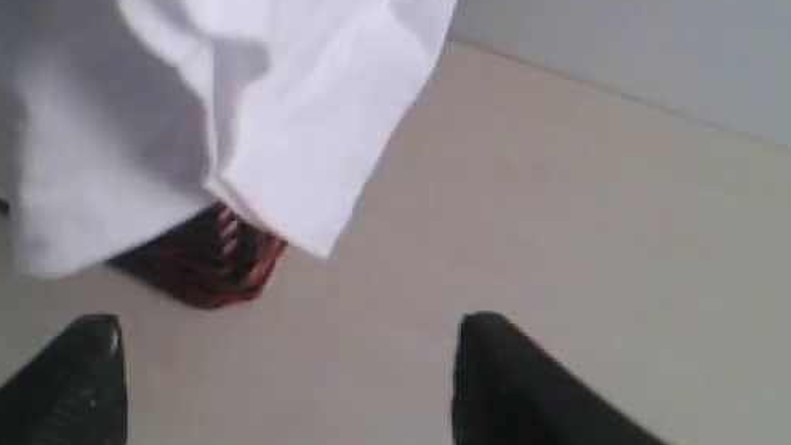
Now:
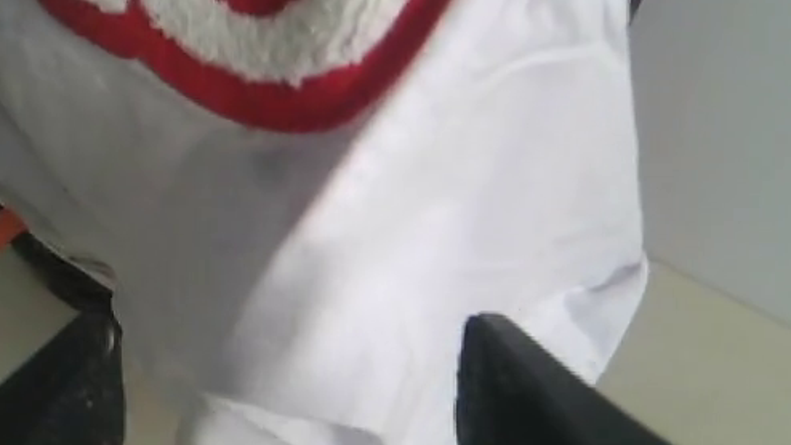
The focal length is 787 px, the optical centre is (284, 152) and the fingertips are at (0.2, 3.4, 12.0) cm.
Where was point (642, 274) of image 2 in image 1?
out of view
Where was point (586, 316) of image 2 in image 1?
[411, 16]
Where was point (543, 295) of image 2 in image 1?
out of view
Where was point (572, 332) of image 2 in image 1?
[400, 31]
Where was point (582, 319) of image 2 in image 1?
[407, 20]
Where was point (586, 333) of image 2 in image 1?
[413, 33]
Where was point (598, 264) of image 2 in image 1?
out of view
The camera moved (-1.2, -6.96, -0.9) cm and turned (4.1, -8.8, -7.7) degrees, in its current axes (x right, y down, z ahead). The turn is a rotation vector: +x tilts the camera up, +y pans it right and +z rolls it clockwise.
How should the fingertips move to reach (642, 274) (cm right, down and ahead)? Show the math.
Match in image 1: out of view, so can't triangulate
Depth by eye: about 26.0 cm
Right of the camera = (x - centre x) * depth / focal length = (642 - 284) * 26.0 / 787 = 11.8 cm
Down from the camera = (y - centre y) * depth / focal length = (274 - 152) * 26.0 / 787 = 4.0 cm
Offset = (right, down, depth) - fingertips = (11.8, 4.0, 26.0) - (0.2, 3.4, 12.0) = (11.6, 0.6, 14.0) cm
Would the fingertips close on that exact spot? no
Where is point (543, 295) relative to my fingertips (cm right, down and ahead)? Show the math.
Match in image 1: out of view, so can't triangulate
Depth by eye: about 23.9 cm
Right of the camera = (x - centre x) * depth / focal length = (543 - 284) * 23.9 / 787 = 7.9 cm
Down from the camera = (y - centre y) * depth / focal length = (295 - 152) * 23.9 / 787 = 4.3 cm
Offset = (right, down, depth) - fingertips = (7.9, 4.3, 23.9) - (0.2, 3.4, 12.0) = (7.7, 0.9, 11.9) cm
Would the fingertips close on that exact spot? no
